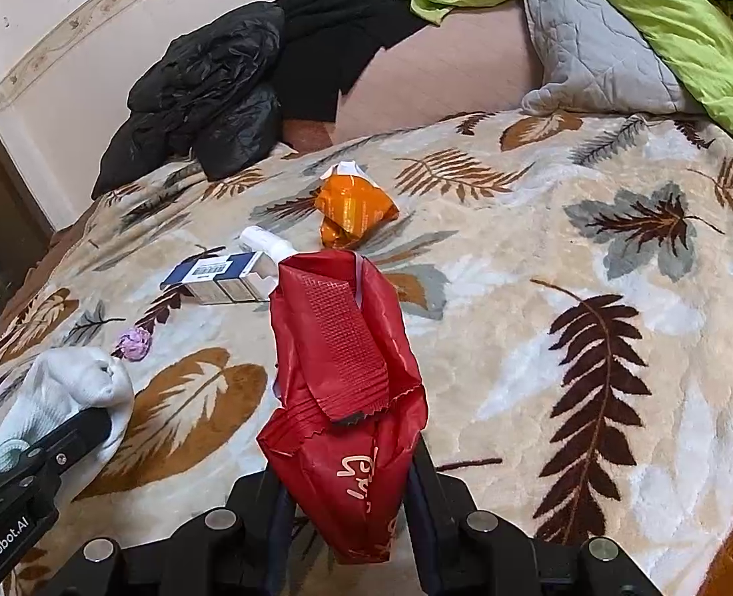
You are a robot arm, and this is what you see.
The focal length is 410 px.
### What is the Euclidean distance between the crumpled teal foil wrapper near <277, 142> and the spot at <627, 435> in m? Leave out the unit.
No crumpled teal foil wrapper in this image.

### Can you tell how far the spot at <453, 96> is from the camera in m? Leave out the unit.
0.63

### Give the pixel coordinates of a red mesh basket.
Not in frame.

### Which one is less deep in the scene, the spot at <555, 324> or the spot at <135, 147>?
spot at <555, 324>

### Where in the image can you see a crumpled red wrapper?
<346, 395>

